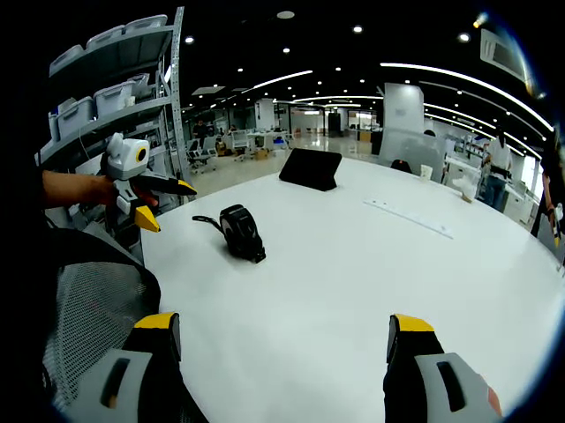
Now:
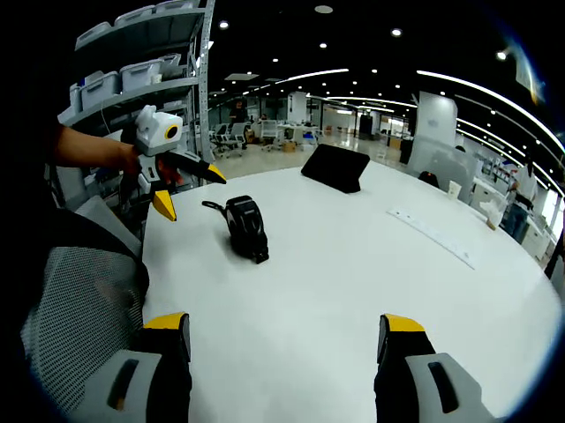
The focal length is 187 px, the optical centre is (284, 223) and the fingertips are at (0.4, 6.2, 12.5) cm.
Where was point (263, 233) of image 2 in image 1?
[258, 236]
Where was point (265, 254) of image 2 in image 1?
[262, 253]
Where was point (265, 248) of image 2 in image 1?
[262, 249]
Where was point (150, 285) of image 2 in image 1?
[161, 295]
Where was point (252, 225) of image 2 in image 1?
[247, 229]
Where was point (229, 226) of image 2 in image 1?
[224, 235]
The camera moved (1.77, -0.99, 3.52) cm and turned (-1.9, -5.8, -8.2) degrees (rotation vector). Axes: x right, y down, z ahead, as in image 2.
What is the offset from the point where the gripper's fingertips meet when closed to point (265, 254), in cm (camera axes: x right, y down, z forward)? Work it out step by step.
In image 1: (262, 253)
Lens distortion: small
With the camera's turn undone = (262, 253) rotated by (1.9, 5.8, 8.2) degrees = (277, 244)
Disparity in x = 277 - 265 = 12 px
Pixels from centre = 277 - 284 = -7 px
Depth = (focal length * move right - pixels from centre * move ahead) / disparity = (187 * 1.77 - (-7) * 3.52) / 12 = (330.99 - (-24.64)) / 12 = 355.63 / 12 = 29.6 cm
Right of the camera = (x - centre x) * depth / focal length = (265 - 284) * 29.6 / 187 = -3.0 cm
Down from the camera = (y - centre y) * depth / focal length = (254 - 223) * 29.6 / 187 = 4.9 cm
From the fingertips = (right, down, depth) - fingertips = (-3.0, 4.9, 29.6) - (0.4, 6.2, 12.5) = (-3.4, -1.3, 17.1) cm
Between the fingers? no
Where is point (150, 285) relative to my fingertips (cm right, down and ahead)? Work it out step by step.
In image 1: (161, 295)
Lens distortion: too large to triangulate
Depth: about 22.8 cm
Right of the camera: about -21.0 cm
Down from the camera: about 9.6 cm
From the fingertips = (right, down, depth) - fingertips = (-21.0, 9.6, 22.8) - (0.4, 6.2, 12.5) = (-21.4, 3.4, 10.3) cm
Between the fingers? no
